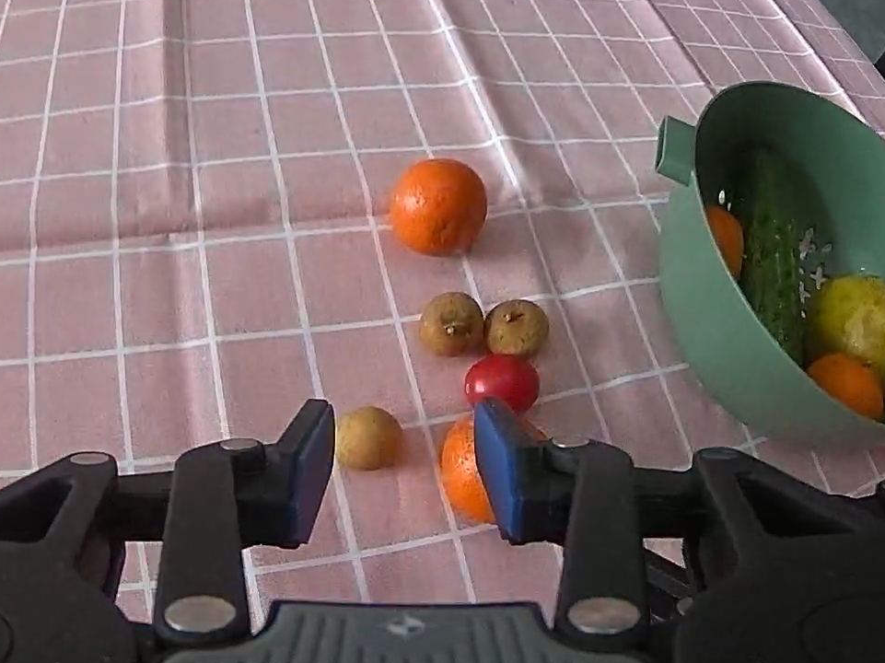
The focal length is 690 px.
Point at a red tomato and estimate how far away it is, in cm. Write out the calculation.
Pixel: (505, 378)
Edges: (467, 372), (538, 389)
Apparent size = sqrt((538 - 467)^2 + (389 - 372)^2) = 73 px
True size: about 2.9 cm
Depth = focal length * true size / apparent size = 690 * 2.9 / 73 = 27.4 cm
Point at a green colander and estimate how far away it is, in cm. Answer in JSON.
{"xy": [863, 212], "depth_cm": 33.8}
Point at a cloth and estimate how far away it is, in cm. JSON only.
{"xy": [24, 182], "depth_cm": 28.8}
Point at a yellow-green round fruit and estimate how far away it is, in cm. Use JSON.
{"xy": [858, 316], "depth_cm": 27.6}
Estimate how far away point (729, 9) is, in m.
0.512
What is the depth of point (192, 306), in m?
0.275
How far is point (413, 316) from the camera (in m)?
0.293
